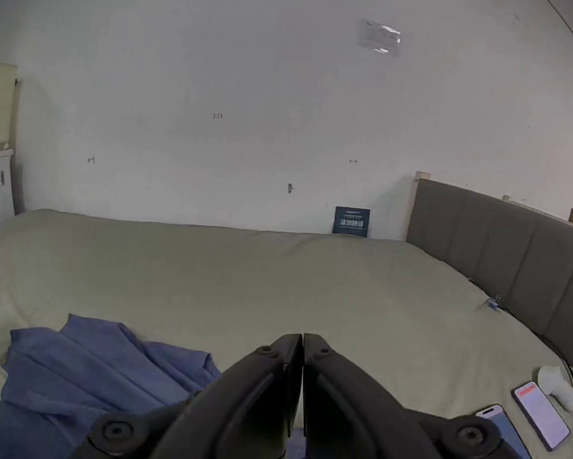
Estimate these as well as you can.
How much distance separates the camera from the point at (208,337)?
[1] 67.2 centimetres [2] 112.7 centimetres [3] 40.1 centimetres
3
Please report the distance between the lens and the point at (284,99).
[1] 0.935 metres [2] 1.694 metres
1
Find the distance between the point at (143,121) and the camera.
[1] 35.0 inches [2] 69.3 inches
1
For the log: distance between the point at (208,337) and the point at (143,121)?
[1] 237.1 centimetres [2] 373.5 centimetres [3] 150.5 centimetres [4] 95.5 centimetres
4
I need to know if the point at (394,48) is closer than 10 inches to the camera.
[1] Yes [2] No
2
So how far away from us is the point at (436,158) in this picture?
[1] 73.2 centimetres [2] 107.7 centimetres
2
